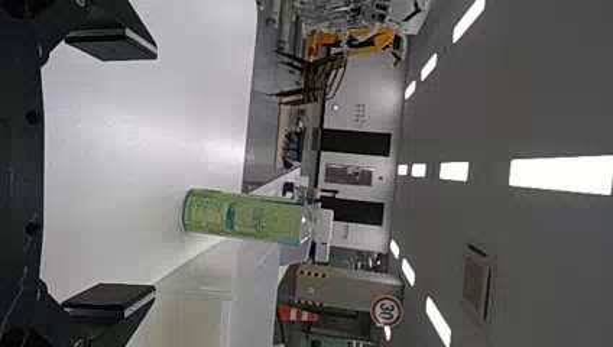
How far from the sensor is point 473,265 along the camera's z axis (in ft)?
12.966

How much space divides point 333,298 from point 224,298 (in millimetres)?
8643

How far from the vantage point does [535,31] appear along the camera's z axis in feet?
10.522

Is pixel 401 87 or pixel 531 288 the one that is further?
pixel 401 87

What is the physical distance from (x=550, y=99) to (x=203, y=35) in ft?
11.162

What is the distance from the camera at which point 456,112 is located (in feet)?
17.619

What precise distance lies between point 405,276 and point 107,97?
855.4 cm

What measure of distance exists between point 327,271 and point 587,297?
6.789m

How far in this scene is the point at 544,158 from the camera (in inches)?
107.82

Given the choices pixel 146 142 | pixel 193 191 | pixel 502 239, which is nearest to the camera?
pixel 146 142

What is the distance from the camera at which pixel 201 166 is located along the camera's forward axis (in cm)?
43.2

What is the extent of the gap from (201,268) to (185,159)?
0.448ft

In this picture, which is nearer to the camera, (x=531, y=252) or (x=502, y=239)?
(x=531, y=252)

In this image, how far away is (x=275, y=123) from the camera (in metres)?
4.635

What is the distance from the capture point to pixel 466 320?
4052 mm

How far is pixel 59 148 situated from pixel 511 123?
4117 mm

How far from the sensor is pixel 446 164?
221.79 inches

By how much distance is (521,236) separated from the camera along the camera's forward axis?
117.97 inches

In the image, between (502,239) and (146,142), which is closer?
(146,142)

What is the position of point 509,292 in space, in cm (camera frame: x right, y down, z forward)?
(202.9, 120.7, 310.1)

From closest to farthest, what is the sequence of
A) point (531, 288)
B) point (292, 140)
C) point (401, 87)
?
point (531, 288) < point (292, 140) < point (401, 87)

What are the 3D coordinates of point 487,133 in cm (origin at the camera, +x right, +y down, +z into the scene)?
(234.9, -50.2, 403.4)

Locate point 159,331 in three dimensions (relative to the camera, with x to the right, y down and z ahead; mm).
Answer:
(-151, 164, 319)
